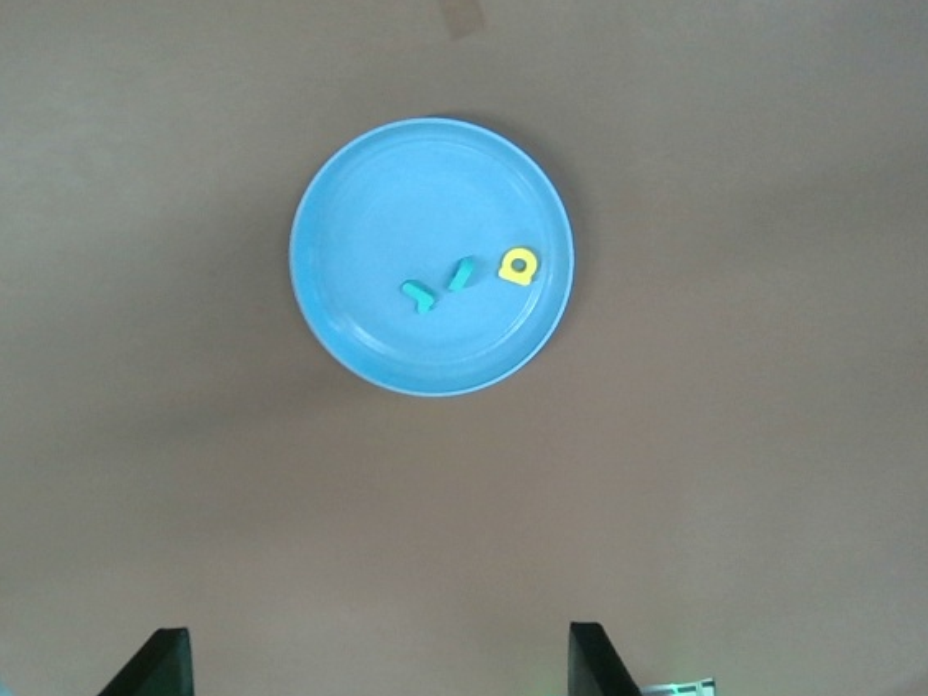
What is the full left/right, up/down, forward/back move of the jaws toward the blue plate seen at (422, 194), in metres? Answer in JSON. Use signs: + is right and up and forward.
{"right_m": 0.008, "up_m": 0.178, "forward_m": 0.294}
